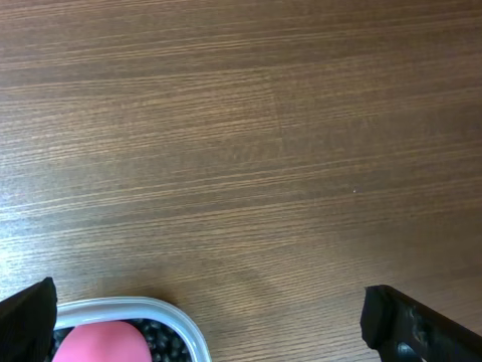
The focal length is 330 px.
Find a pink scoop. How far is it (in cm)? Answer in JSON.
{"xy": [104, 341], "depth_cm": 20.1}
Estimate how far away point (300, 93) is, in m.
0.283
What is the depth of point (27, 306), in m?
0.080
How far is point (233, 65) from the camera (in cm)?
28.3
